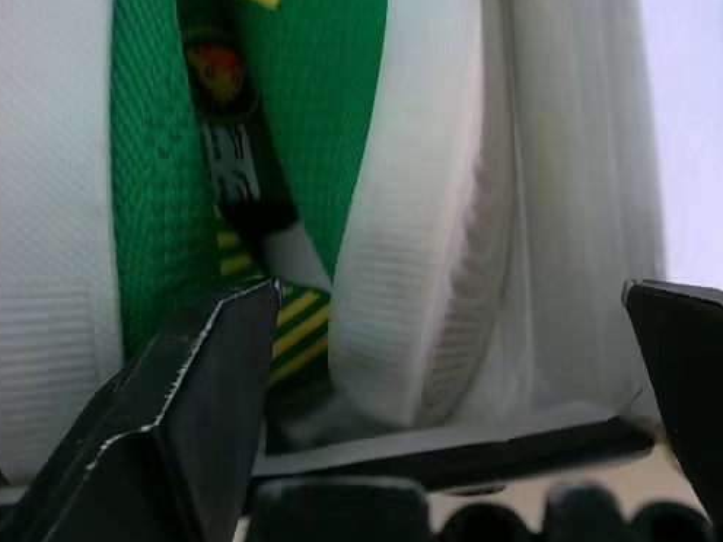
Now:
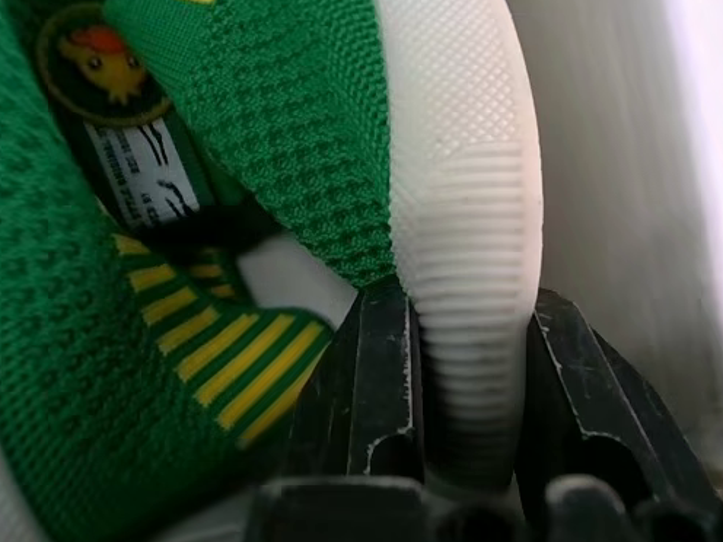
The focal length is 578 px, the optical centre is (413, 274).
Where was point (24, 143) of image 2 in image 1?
moved
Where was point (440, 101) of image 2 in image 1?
[418, 22]
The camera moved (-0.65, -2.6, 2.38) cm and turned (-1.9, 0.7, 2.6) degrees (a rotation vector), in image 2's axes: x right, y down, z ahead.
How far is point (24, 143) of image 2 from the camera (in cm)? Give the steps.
Match in image 1: it moved, so can't triangulate
Estimated depth: about 8.7 cm
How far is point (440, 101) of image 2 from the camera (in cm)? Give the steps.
Match in image 1: (418, 22)
Lens distortion: small
With the camera's turn undone = (418, 22) rotated by (1.9, -0.7, -2.6) degrees = (399, -1)
Parallax in y = -1 - 101 = -102 px
Pixels from centre = -1 - 274 = -275 px
Depth = (focal length * move down - pixels from centre * move ahead) / parallax = (578 * (-2.6) - (-275) * 2.38) / (-102) = (-1502.8 - (-654.5)) / (-102) = -848.3 / (-102) = 8.3 cm
